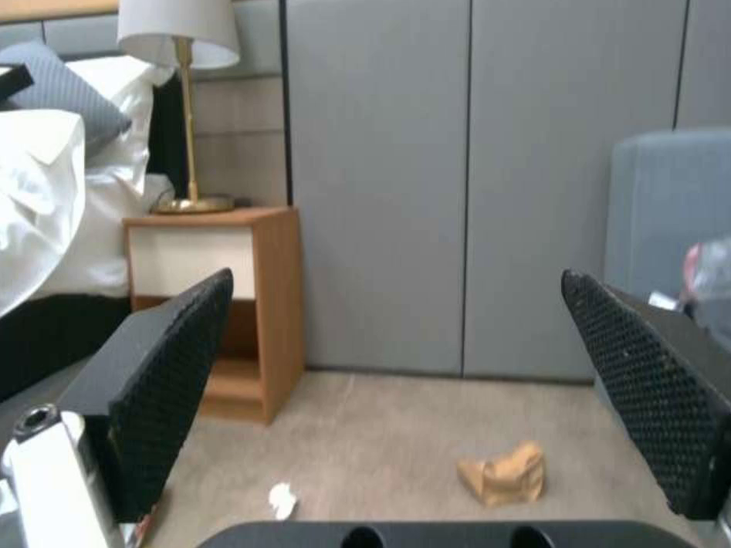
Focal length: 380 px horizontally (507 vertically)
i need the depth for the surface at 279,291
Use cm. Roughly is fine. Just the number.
108
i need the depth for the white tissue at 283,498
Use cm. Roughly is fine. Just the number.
77
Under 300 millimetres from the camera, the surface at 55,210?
No.
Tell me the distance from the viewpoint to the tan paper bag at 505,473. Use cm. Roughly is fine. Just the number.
77
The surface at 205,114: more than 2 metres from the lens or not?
No.
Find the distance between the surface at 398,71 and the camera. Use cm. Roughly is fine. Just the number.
108
